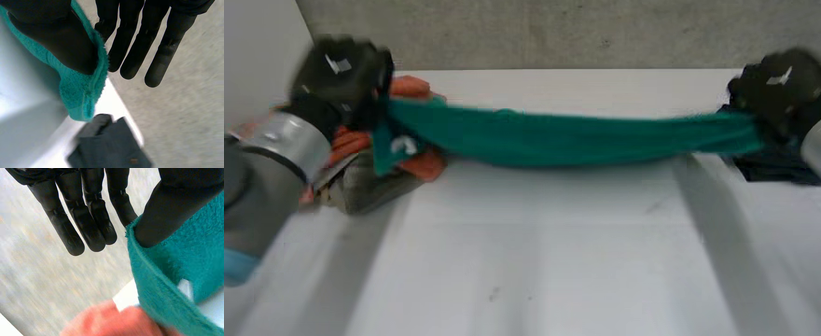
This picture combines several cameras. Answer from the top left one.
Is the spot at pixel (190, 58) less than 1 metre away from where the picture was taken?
yes
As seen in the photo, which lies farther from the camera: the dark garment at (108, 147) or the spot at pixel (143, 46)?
the dark garment at (108, 147)
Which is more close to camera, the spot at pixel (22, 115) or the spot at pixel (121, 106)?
the spot at pixel (22, 115)
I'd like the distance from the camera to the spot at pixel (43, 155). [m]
about 0.261 metres
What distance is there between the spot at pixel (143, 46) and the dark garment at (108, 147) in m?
about 0.237 metres
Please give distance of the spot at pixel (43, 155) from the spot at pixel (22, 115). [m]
about 0.087 metres
